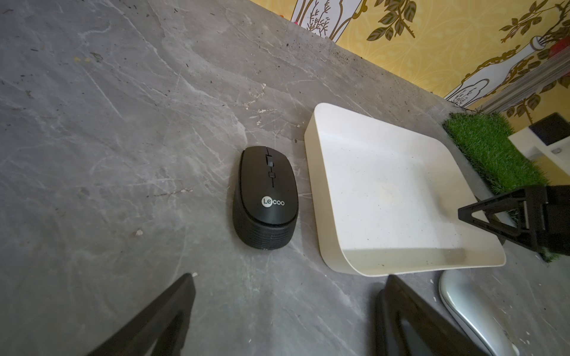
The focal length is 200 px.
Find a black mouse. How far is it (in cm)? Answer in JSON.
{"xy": [266, 199], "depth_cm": 16.7}
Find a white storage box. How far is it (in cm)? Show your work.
Position in the image: (390, 189)
Endpoints: (399, 127), (411, 272)
Span in the image = √((411 - 399)² + (272 - 127)²) = 145 px
Actual span ≈ 19.1 cm
Depth = focal length · actual span / span in the image = 200 · 19.1 / 145 = 26.3 cm
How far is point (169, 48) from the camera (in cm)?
24.4
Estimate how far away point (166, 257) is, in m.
0.147
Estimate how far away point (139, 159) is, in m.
0.171
